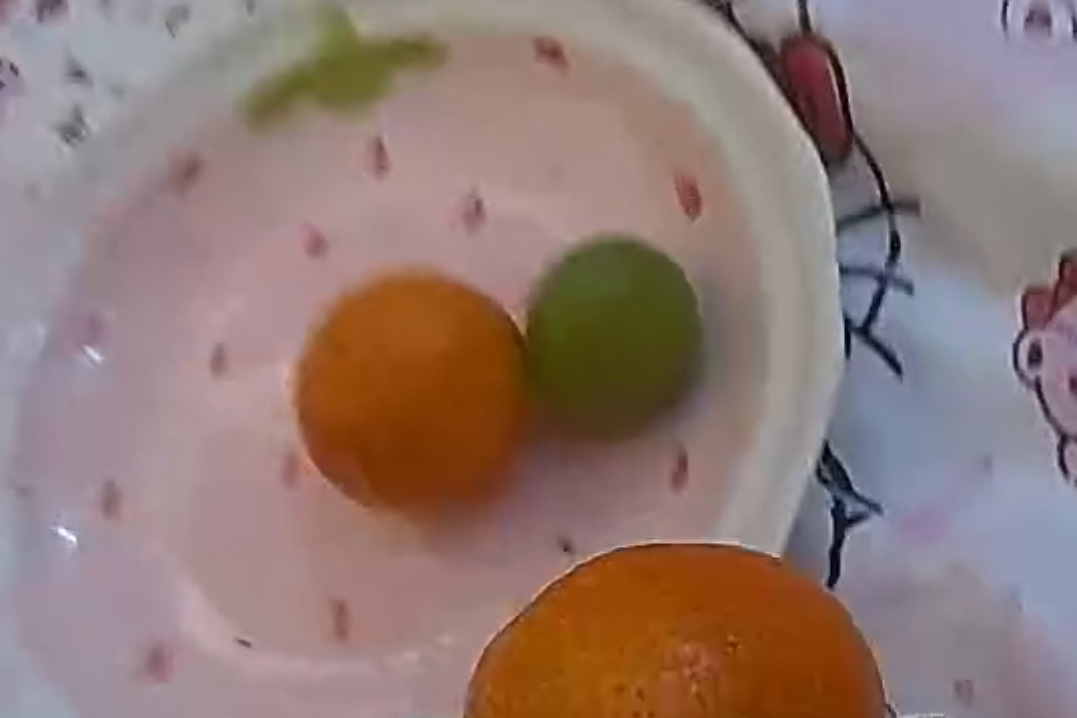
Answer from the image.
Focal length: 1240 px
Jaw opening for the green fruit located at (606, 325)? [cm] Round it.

3 cm

